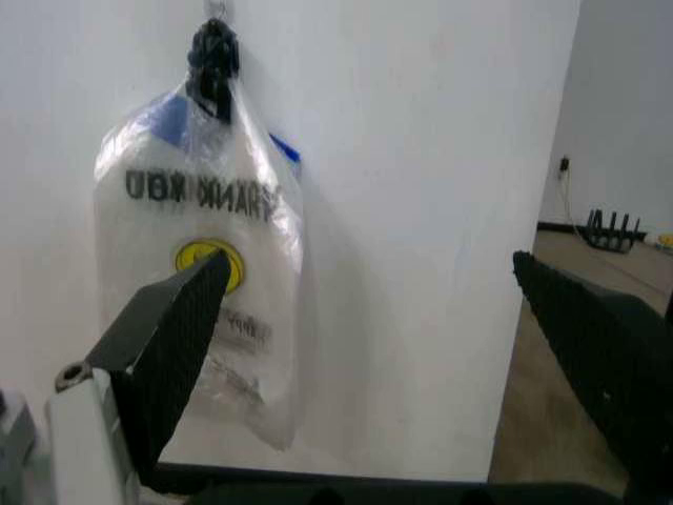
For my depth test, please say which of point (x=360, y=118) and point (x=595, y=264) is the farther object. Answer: point (x=595, y=264)
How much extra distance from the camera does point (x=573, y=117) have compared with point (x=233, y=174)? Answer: 213.8 centimeters
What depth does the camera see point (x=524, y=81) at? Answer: 50.5 centimeters
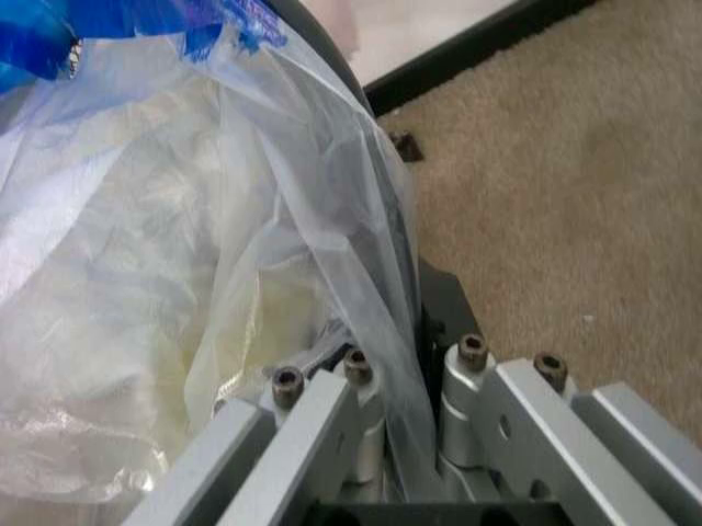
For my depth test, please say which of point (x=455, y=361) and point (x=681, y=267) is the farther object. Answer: point (x=681, y=267)
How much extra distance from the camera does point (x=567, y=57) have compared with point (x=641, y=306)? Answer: 10.2 centimeters
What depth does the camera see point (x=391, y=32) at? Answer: 45.8 centimeters
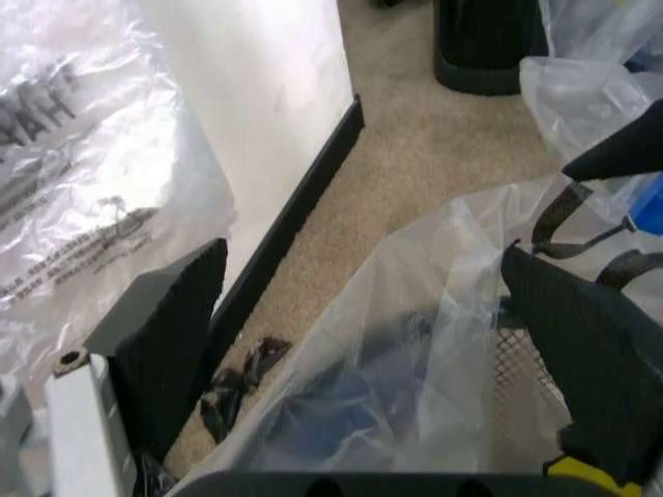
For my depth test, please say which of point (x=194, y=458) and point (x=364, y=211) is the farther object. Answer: point (x=364, y=211)
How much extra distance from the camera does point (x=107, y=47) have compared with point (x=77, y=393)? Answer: 13.1 centimeters
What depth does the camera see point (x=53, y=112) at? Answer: 19.7 centimeters
